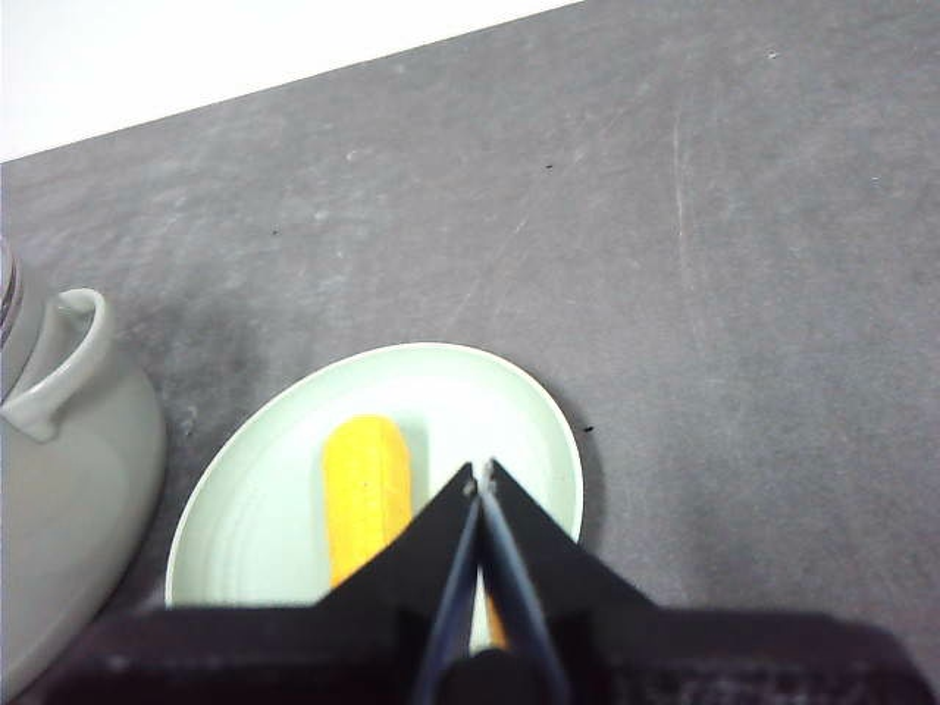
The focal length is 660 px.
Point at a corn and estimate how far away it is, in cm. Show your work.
Location: (364, 492)
Edges: (324, 502), (412, 497)
Span in pixels = sqrt((412 - 324)**2 + (502 - 497)**2) = 88 px
True span ~ 4.1 cm
Depth = focal length * true span / span in pixels = 660 * 4.1 / 88 = 30.7 cm
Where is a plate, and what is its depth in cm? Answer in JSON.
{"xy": [516, 398], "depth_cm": 34.2}
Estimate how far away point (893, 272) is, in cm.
35.6
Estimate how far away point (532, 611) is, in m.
0.080
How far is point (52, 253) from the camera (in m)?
0.611
